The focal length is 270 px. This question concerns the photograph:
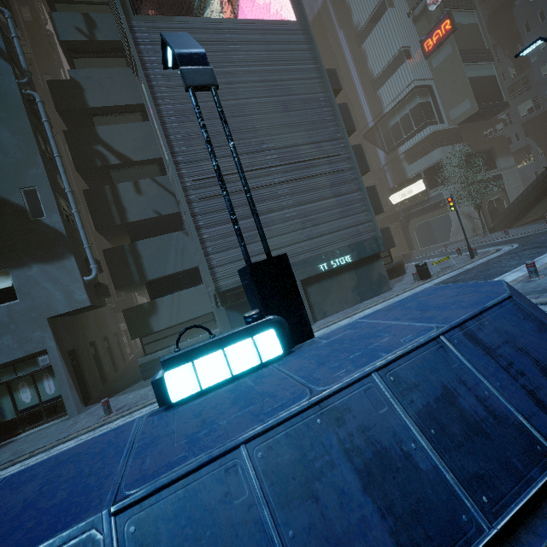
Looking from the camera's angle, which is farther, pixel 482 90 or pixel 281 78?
pixel 482 90

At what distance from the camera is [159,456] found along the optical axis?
1.61 meters

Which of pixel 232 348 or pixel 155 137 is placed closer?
pixel 232 348

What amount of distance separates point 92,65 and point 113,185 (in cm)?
671

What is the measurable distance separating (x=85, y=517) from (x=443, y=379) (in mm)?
2149

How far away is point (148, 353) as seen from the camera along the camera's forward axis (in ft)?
44.0

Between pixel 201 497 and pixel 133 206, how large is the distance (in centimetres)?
1463

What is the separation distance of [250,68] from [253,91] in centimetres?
121

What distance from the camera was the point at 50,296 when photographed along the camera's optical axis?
35.5ft

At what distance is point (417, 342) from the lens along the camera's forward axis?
79.3 inches

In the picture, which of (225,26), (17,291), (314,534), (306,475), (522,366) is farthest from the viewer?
(225,26)

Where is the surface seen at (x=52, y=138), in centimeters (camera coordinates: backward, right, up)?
(-1158, -935, 570)

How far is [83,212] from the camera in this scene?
21.6m

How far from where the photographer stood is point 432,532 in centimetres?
132

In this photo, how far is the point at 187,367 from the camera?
2.40m

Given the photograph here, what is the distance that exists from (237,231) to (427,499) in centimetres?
316

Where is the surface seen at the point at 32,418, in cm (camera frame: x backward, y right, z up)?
(-1052, -925, -557)

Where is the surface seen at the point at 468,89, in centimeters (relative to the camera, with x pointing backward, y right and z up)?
(-2770, 1978, 1866)

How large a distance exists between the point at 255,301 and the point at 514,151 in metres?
54.6

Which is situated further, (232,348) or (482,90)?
(482,90)

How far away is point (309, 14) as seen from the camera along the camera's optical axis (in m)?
39.8

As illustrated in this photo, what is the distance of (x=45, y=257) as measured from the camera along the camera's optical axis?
10922 millimetres

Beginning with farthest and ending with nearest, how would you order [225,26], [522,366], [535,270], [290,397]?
[225,26] → [535,270] → [522,366] → [290,397]
